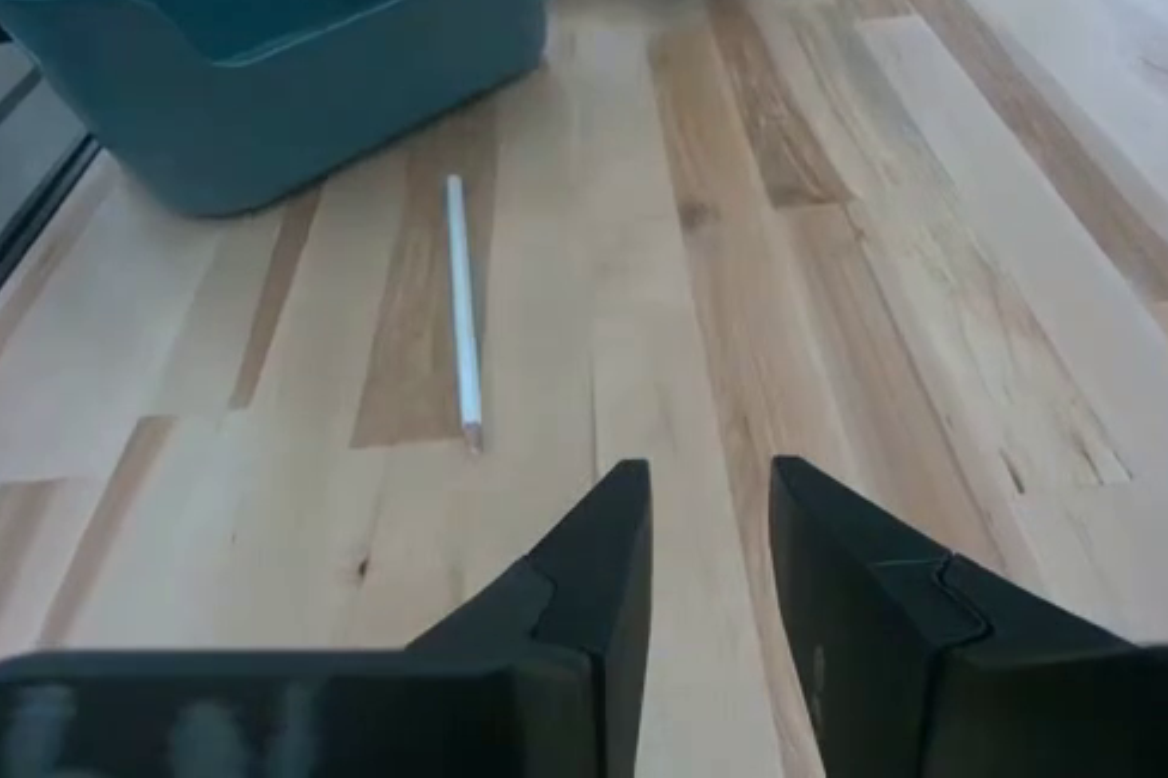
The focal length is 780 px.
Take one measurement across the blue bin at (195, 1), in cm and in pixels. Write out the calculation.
Real size ≈ 24.1 cm
Opposite edges: (39, 65), (534, 65)
Size in pixels = 534 − 39 = 495 px
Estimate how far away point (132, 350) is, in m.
0.327
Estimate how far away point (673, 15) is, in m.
0.516
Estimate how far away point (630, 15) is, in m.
0.520
